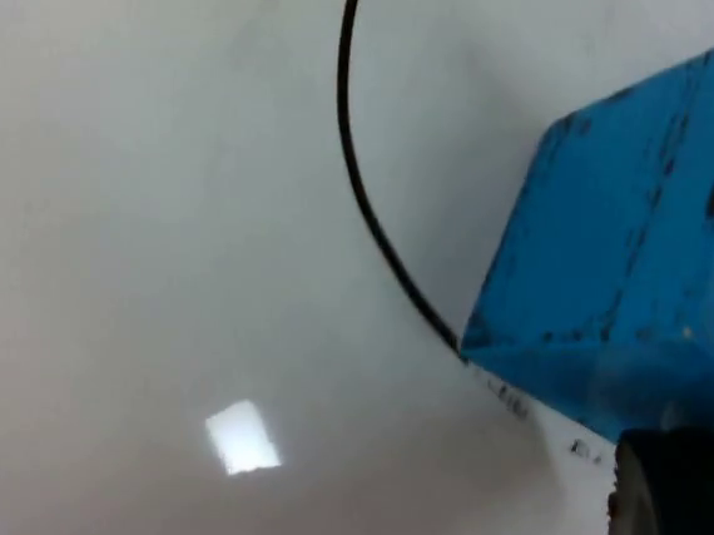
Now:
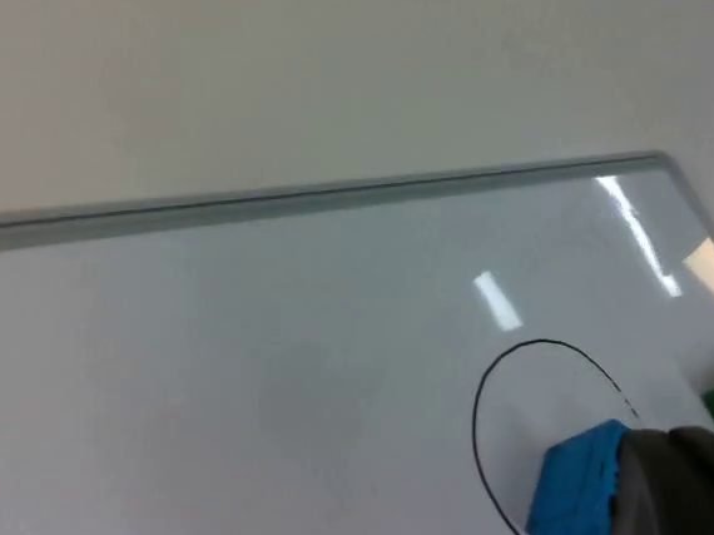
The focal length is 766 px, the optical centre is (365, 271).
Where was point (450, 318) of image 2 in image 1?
out of view
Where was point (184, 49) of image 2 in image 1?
out of view
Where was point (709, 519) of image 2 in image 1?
on the gripper
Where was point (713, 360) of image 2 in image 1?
out of view
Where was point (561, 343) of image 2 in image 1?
out of view
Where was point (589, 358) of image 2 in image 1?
out of view
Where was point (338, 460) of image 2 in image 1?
out of view
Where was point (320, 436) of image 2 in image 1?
out of view
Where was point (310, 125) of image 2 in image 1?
out of view
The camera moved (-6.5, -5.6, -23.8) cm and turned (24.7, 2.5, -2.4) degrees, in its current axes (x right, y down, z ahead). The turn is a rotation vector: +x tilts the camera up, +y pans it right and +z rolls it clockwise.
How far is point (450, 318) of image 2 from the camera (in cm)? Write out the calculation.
In image 1: out of view, so can't triangulate
Estimated depth ≈ 41.4 cm
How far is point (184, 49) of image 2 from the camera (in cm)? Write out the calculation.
In image 1: out of view, so can't triangulate
Estimated depth ≈ 42.1 cm
